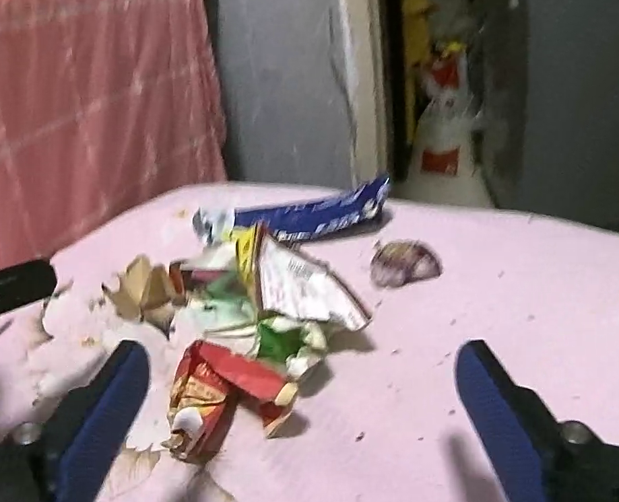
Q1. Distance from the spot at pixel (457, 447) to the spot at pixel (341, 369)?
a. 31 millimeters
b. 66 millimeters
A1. b. 66 millimeters

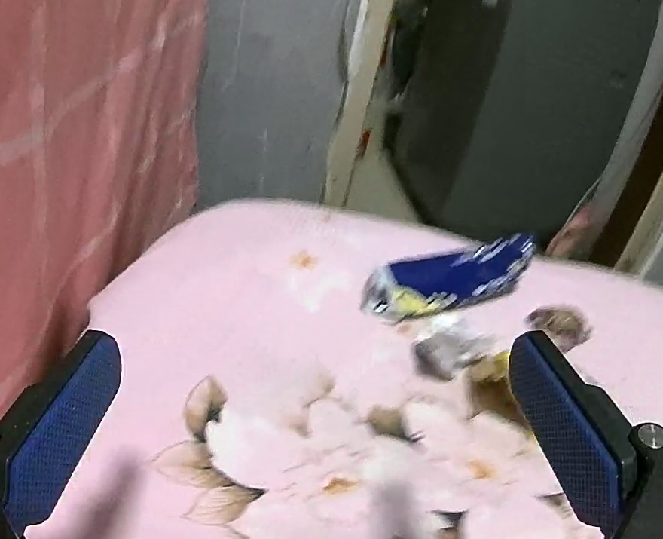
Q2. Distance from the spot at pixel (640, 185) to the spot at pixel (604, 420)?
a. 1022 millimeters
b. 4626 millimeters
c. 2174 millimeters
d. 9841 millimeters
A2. a. 1022 millimeters

